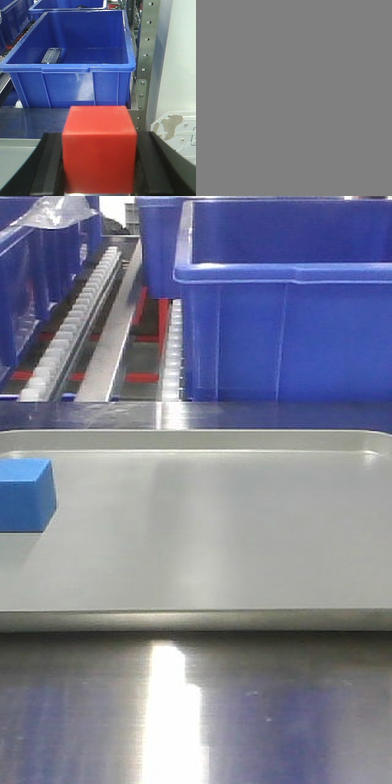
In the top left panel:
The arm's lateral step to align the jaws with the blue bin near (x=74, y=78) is 5.6 cm to the left.
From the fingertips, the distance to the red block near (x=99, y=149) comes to 3.3 cm.
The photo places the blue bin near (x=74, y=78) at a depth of 51.3 cm.
